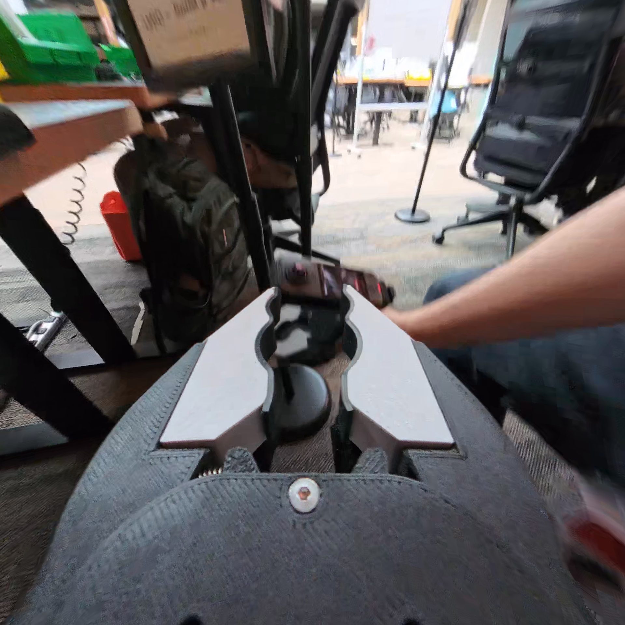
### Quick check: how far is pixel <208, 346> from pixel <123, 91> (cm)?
Just about 58.4 cm.

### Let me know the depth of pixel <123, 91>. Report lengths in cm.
That's 43.8 cm.

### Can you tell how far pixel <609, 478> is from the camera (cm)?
26.7 cm, roughly.

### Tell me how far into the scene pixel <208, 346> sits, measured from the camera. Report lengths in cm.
It's roughly 9.2 cm from the lens.

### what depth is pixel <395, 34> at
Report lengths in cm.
289.9 cm.

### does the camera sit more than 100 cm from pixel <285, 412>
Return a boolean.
false

